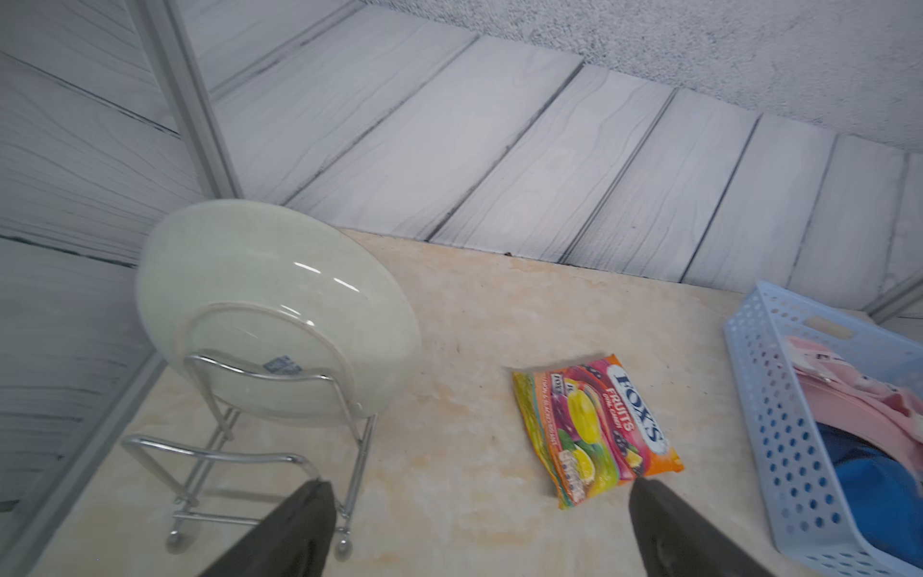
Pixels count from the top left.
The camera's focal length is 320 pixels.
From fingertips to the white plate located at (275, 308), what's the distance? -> 133 millimeters
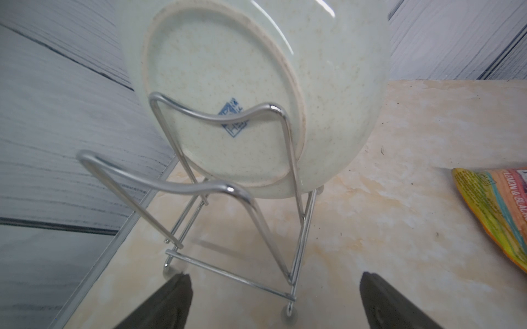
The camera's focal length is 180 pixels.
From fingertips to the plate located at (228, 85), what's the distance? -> 96 millimeters
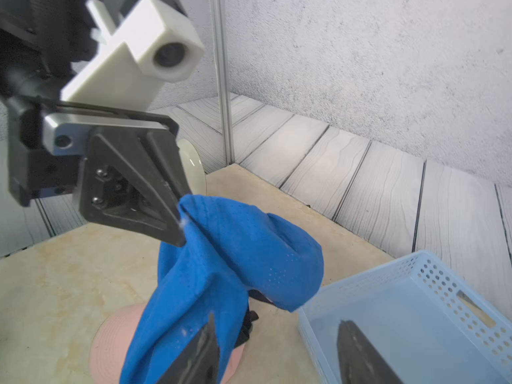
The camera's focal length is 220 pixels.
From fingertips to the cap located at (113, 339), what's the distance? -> 447 millimeters
